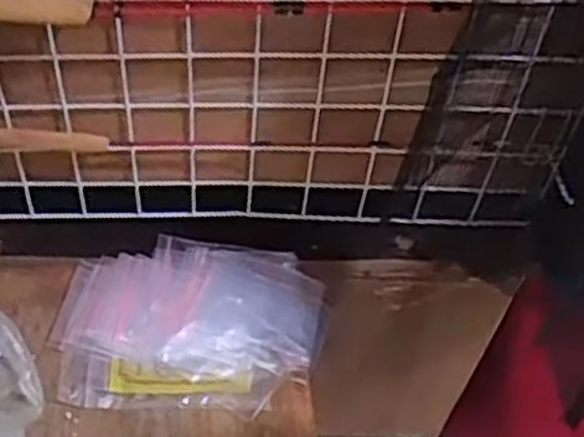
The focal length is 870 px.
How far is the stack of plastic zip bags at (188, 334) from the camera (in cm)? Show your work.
Edge pixels: (57, 321), (320, 327)
True span ~ 26.0 cm
Span in the image = sqrt((320 - 57)**2 + (327 - 321)**2) = 263 px
Depth = focal length * true span / span in the image = 870 * 26.0 / 263 = 86.0 cm
